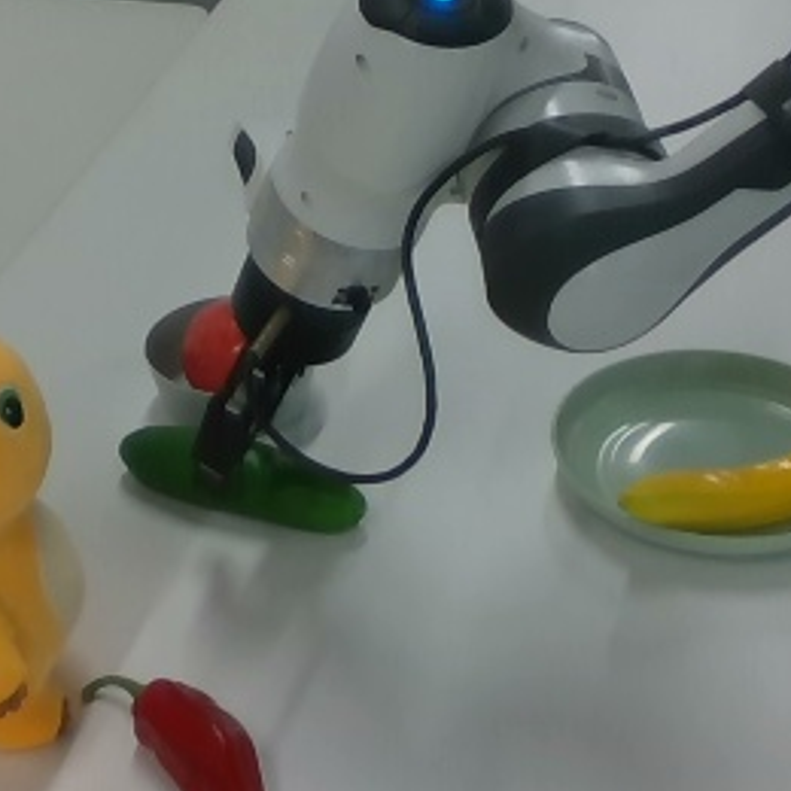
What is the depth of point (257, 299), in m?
1.001
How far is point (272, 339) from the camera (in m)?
1.007
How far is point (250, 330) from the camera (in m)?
1.014
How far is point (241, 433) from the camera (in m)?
1.020
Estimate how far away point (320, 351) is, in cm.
101.0
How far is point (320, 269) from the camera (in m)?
0.952
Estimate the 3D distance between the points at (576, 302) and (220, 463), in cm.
26.1
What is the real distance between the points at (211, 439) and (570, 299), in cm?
24.7
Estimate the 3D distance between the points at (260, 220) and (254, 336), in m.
0.073
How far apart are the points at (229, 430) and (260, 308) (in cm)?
7.1
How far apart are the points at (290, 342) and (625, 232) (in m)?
0.215
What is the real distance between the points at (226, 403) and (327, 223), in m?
0.132
